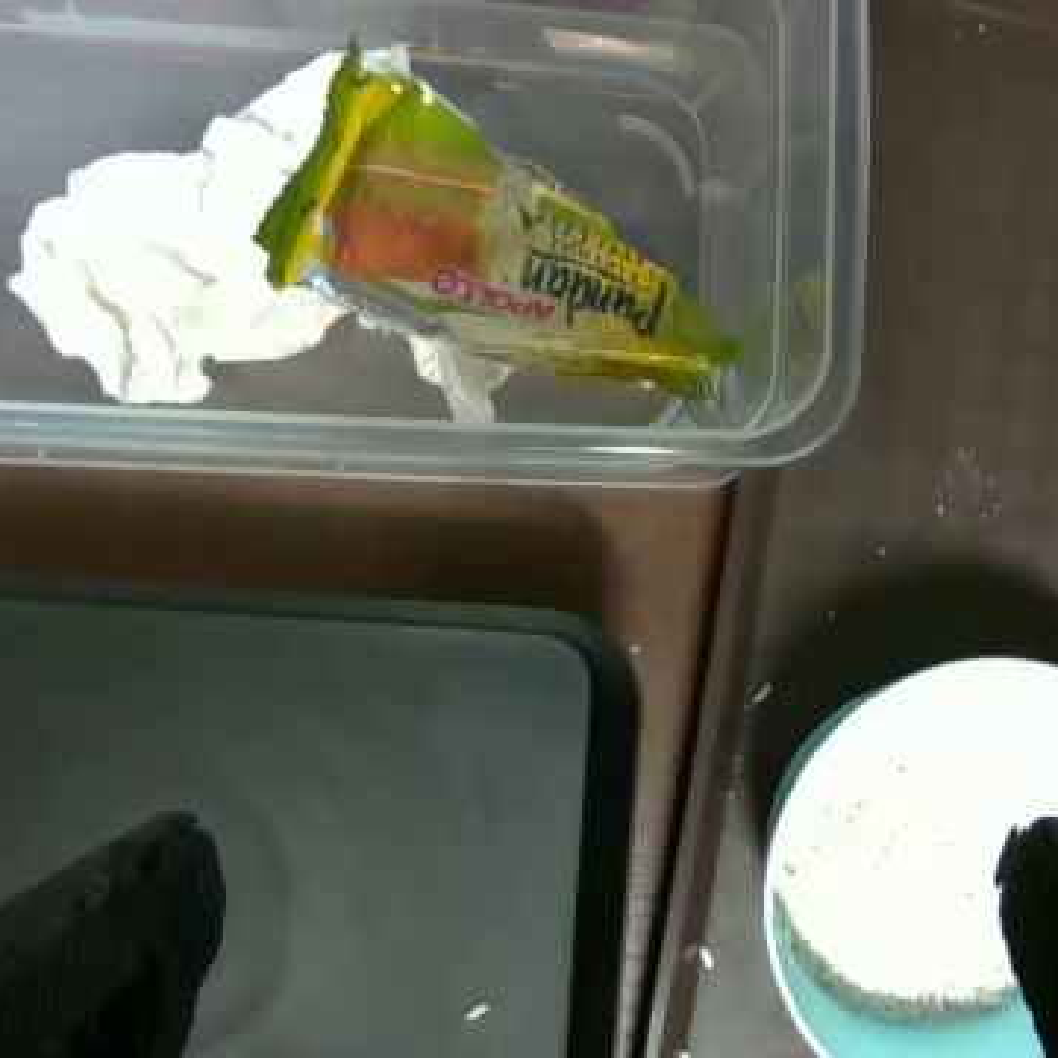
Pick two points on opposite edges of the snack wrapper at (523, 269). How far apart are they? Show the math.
Physical span ≈ 10.8 cm
Endpoints: (306, 161), (716, 366)
Apparent span = √((716 - 306)² + (366 - 161)²) = 458 px
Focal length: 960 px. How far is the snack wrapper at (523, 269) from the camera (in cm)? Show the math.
Distance = focal length × physical span / apparent span = 960 × 10.8 / 458 = 22.6 cm
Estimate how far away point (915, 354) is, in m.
0.297
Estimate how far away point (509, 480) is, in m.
0.285
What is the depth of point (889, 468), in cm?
29.4
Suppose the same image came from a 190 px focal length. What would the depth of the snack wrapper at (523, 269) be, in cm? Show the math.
Distance = focal length × physical span / apparent span = 190 × 10.8 / 458 = 4.5 cm
